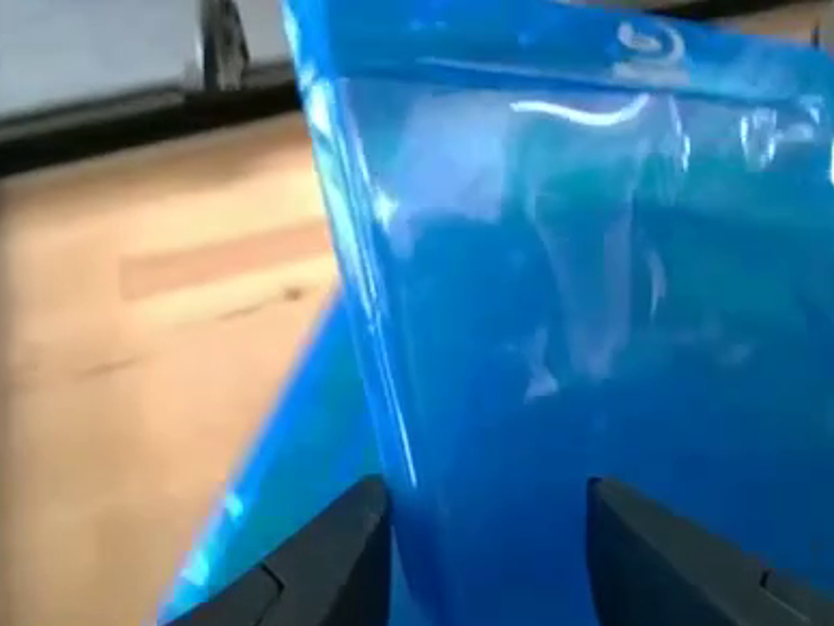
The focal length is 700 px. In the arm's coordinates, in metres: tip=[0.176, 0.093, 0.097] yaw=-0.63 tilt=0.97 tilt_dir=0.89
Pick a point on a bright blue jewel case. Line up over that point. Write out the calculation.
Bright blue jewel case: pixel (607, 323)
Spot straight below the gripper: (499, 524)
Gap right in the picture ≈ 0.022 m
Gap up in the picture ≈ 0.038 m
Picture right, in the arm's axes = (cos(yaw), sin(yaw)) = (cos(-0.63), sin(-0.63)) = (0.808, -0.589)
Picture up, in the arm's axes = (-sin(yaw), cos(yaw)) = (0.589, 0.808)
Move = gap right × picture right + gap up × picture up = 0.022 × (0.808, -0.589) + 0.038 × (0.589, 0.808) = (0.040, 0.018) m
Target = tip + move = (0.176, 0.093) + (0.040, 0.018) = (0.216, 0.111) m
Distance to move = √(0.040² + 0.018²) = 0.044 m
Lined up to begin with (within 0.02 m)? 0.044 ≥ 0.02, so no
